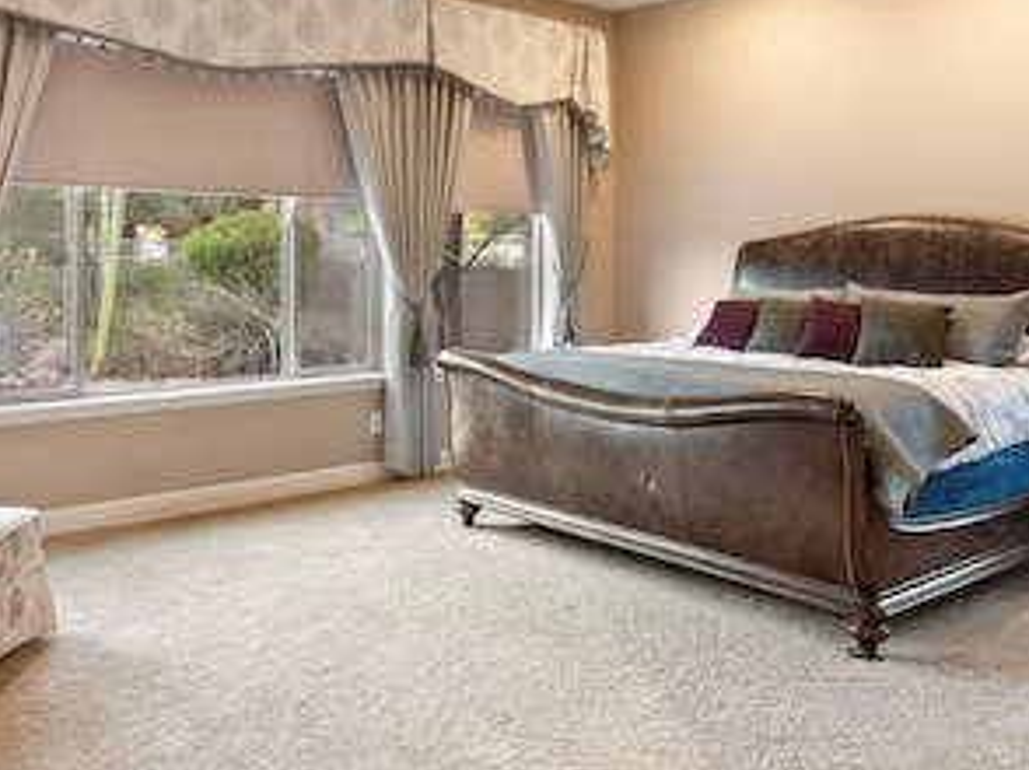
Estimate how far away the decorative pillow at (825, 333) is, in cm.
466.4
